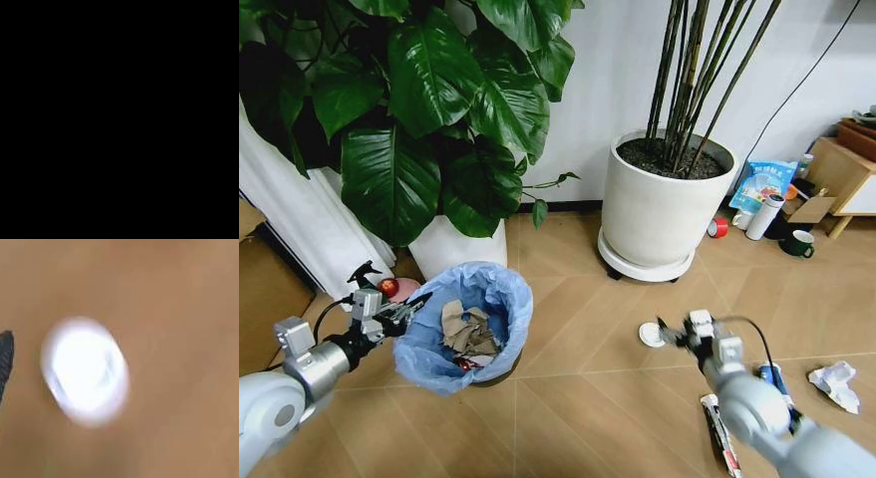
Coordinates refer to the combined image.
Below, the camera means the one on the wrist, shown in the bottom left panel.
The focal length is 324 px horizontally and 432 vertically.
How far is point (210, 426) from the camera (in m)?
0.392
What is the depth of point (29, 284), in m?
0.426
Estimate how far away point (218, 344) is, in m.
0.443
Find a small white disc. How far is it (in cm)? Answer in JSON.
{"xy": [84, 370], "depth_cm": 38.2}
